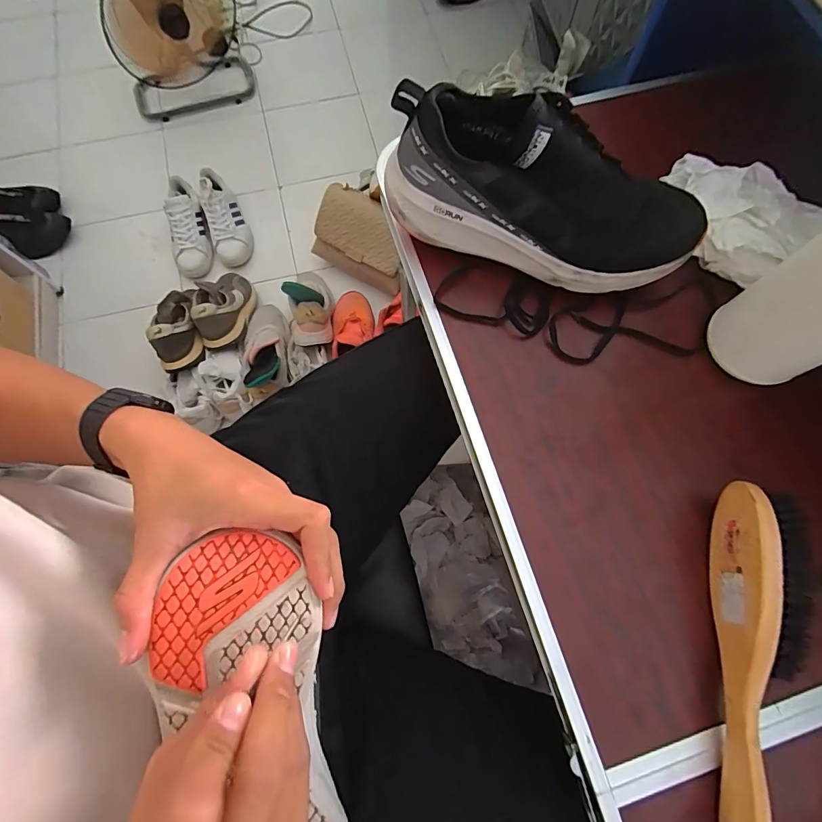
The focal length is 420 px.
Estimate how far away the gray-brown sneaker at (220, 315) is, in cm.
97.9
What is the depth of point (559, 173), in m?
0.311
